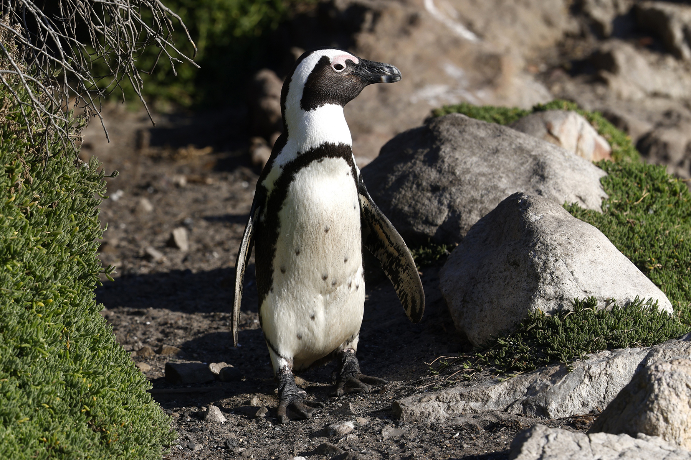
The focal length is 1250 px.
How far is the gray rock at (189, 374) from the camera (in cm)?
870.3
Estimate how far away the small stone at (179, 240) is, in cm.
1453.1
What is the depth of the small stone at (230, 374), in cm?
886.7
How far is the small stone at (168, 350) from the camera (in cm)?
978.9
